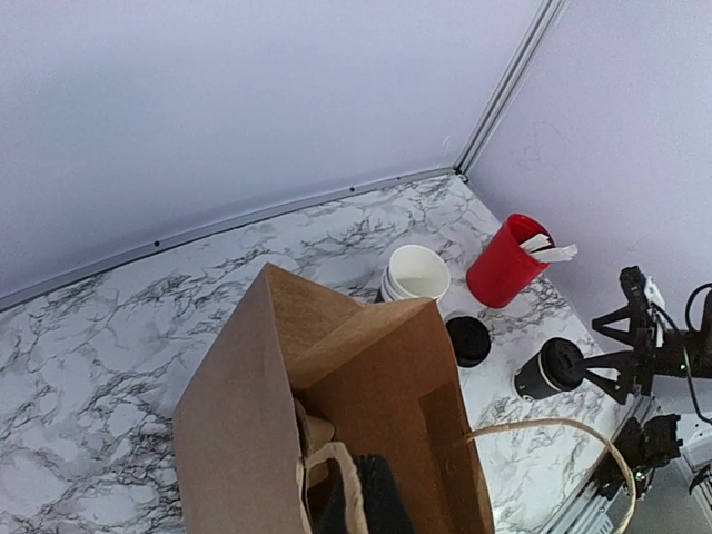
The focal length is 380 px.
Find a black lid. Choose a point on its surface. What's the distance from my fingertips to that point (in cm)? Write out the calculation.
Where the fingertips would meet: pixel (366, 469), depth ≈ 9.3 cm
Black lid: pixel (468, 333), depth ≈ 60.1 cm
Ahead = object depth − fingertip depth = 60.1 − 9.3 = 50.8 cm
Right of the fingertips ≈ 17.5 cm
Down from the fingertips ≈ 4.4 cm
Straight-line distance = √(ahead² + right² + down²) = √(50.8² + 17.5² + 4.4²) = 53.9 cm
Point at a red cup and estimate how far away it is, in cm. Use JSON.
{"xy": [503, 269], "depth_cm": 61.4}
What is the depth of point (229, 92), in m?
0.460
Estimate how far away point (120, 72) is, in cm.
34.1
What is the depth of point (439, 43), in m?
0.579
